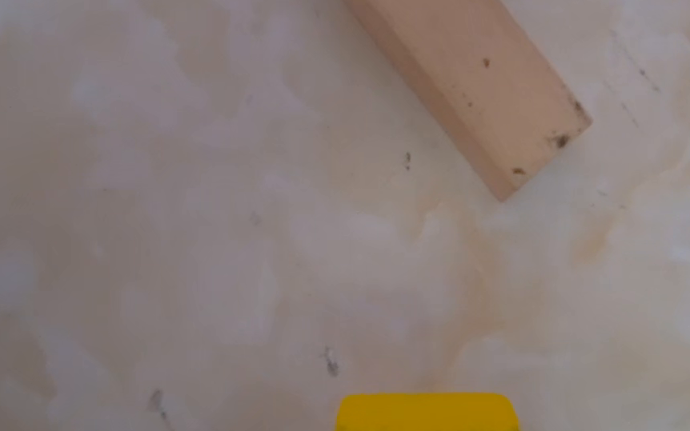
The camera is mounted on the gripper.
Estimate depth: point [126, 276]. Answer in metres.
Around 0.131 m.

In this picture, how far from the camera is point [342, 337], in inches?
Approximately 4.9 in.

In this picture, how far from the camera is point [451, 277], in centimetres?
Around 12.7 cm.

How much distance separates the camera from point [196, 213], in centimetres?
Roughly 13.3 cm.

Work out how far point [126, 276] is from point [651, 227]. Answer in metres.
Looks like 0.127 m.

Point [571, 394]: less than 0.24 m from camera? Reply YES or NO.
YES

